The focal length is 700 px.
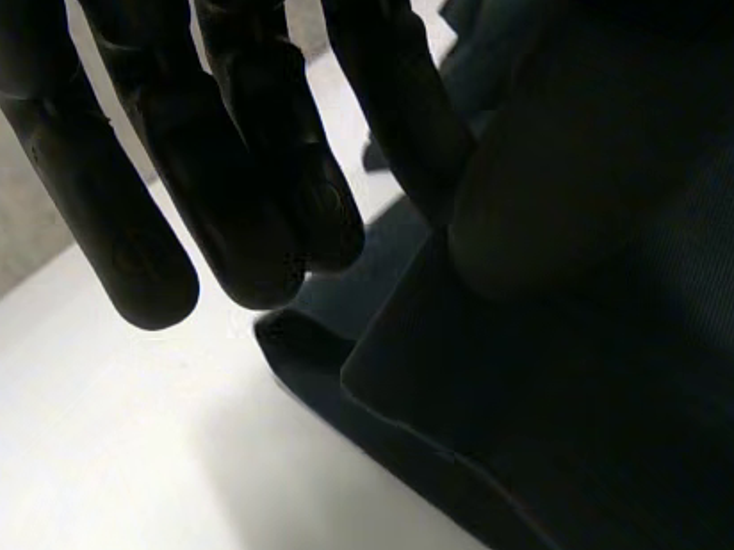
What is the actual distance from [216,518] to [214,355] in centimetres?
10.9

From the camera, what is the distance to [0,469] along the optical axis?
1.247 feet

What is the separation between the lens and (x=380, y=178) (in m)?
0.419

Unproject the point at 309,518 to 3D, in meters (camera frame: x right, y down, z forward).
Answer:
(-0.021, 0.086, 0.242)

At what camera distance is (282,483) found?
262mm

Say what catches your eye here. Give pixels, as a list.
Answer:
- garment (697,419)

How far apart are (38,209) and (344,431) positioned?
0.486m

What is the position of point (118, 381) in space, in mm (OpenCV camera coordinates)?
(-141, 61, 388)

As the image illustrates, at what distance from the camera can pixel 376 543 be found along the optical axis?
0.725 feet

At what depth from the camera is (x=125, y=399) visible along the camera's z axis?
0.371 metres

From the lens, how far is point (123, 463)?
32.4 centimetres

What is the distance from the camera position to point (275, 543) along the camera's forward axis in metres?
0.240

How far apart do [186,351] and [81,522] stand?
0.343 feet

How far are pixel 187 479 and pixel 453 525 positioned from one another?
0.426 ft

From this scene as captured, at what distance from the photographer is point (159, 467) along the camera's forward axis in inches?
12.14
